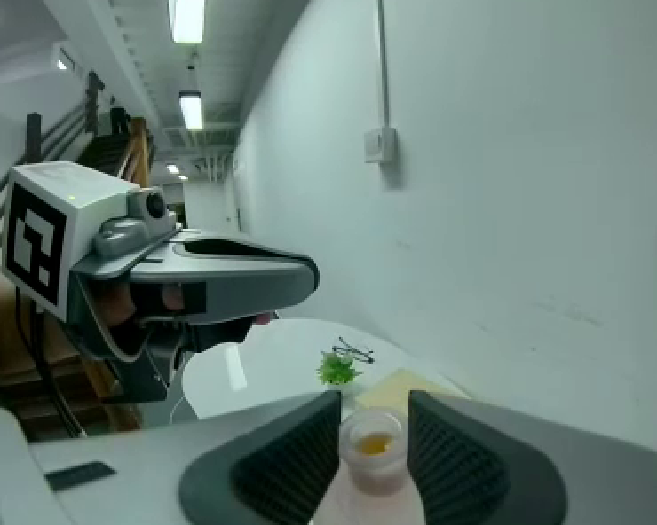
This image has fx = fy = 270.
### camera to pixel (x=423, y=68) distance pls
482 mm.

### camera to pixel (x=331, y=254) distance pls
1107 mm.

### camera to pixel (x=231, y=164) distance pls
3925 mm.

### camera to pixel (x=443, y=206) distance pls
520 mm.

### camera to pixel (x=540, y=144) distance pls
305 mm.

### camera to pixel (x=174, y=142) distance pls
3680 mm.

### Straight-line distance, pixel (x=174, y=142) to pixel (x=423, y=68)?
4316 mm.

### Where along the depth axis is pixel (x=544, y=197), counting from the camera?
319 mm.

